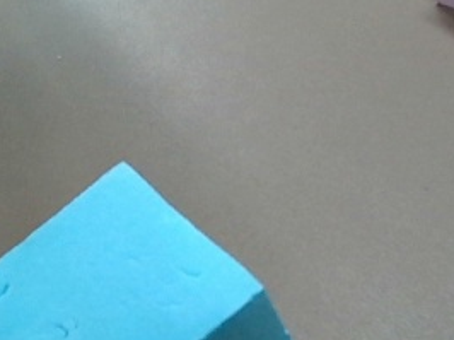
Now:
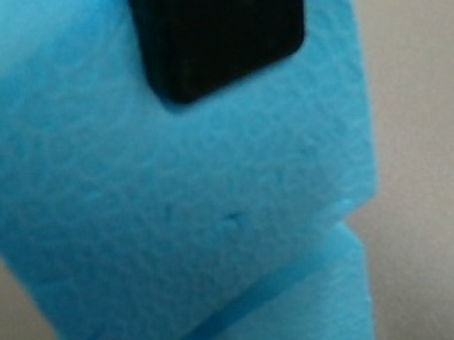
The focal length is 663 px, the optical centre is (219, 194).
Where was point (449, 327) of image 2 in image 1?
[384, 336]
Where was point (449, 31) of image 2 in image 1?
[362, 48]
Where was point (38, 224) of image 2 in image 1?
moved
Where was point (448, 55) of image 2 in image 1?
[362, 72]
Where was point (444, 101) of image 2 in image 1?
[362, 118]
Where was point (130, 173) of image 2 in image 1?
moved
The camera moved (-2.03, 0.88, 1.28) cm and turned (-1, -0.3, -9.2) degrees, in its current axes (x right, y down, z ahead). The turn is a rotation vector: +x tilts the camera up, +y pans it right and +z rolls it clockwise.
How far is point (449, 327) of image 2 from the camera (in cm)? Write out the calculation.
Match in image 1: (384, 336)
Lens distortion: small
With the camera's turn undone = (384, 336) rotated by (1, 0.3, 9.2) degrees = (363, 349)
Shift in x = 363 - 449 = -86 px
Pixels from centre = 363 - 219 = 144 px
Depth = (focal length * move right - pixels from centre * move ahead) / shift = (663 * (-2.03) - 144 * 1.28) / (-86) = (-1345.89 - 184.32) / (-86) = -1530.21 / (-86) = 17.8 cm
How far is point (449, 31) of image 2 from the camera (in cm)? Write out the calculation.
Match in image 1: (362, 48)
Lens distortion: small
With the camera's turn undone = (362, 48) rotated by (1, 0.3, 9.2) degrees = (389, 61)
Shift in x = 389 - 449 = -60 px
Pixels from centre = 389 - 219 = 170 px
Depth = (focal length * move right - pixels from centre * move ahead) / shift = (663 * (-2.03) - 170 * 1.28) / (-60) = (-1345.89 - 217.6) / (-60) = -1563.49 / (-60) = 26.1 cm
